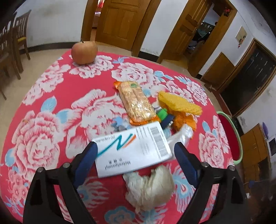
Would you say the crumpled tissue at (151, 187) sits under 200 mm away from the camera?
yes
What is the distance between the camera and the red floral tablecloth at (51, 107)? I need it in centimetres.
14.0 cm
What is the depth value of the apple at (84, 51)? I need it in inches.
7.7 in
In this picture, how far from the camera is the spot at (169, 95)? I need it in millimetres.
203 mm
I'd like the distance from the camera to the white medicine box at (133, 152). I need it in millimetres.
111 mm
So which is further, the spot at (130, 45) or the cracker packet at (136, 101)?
the spot at (130, 45)
